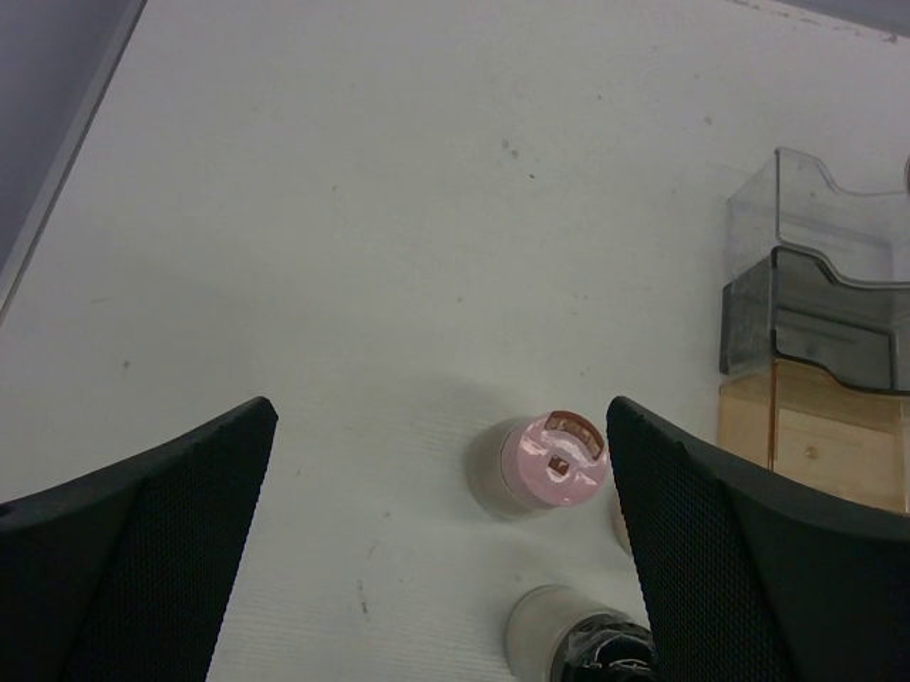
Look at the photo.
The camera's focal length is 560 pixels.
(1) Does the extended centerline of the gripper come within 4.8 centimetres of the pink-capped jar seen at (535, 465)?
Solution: no
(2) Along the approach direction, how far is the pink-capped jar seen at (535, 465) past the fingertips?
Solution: around 5.4 centimetres
